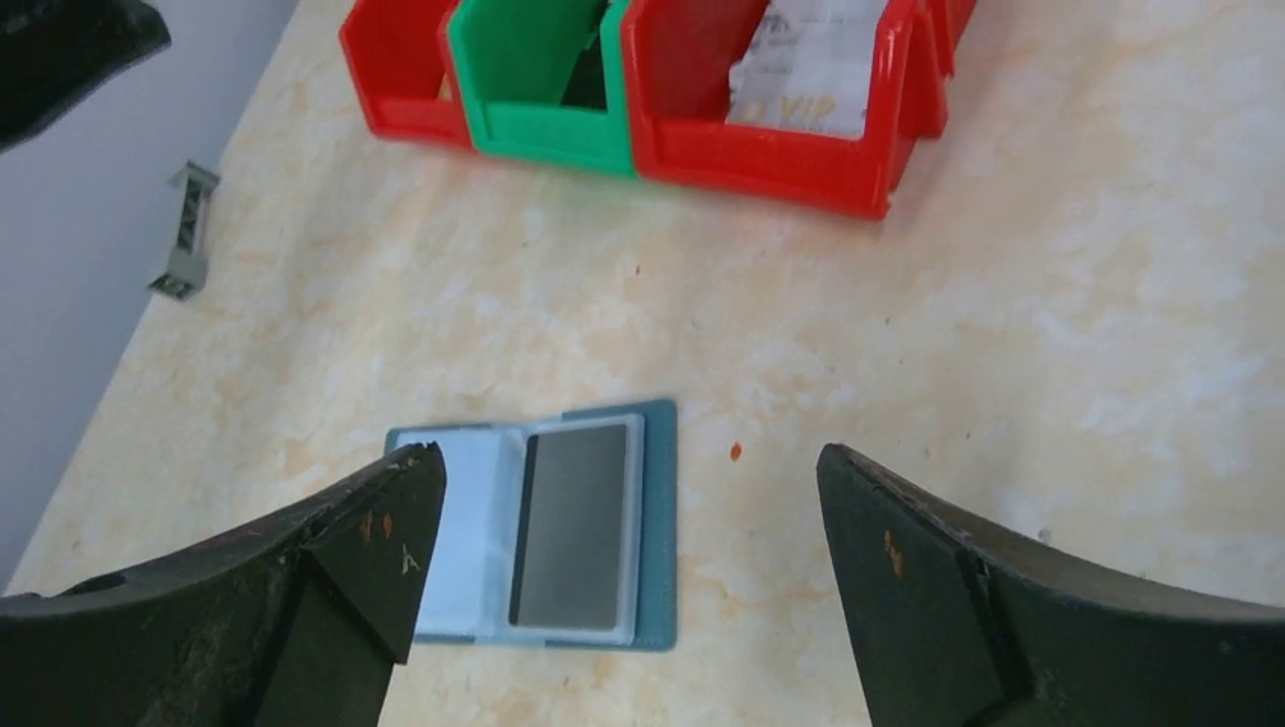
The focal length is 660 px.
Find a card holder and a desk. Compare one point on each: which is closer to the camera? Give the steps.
Card holder: at (461, 530), depth ≈ 30.5 cm
Desk: at (1061, 379), depth ≈ 22.0 cm
Compare the depths: 22.0 < 30.5
Closer: desk
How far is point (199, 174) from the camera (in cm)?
60.9
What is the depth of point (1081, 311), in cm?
22.4
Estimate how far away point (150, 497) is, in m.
0.488
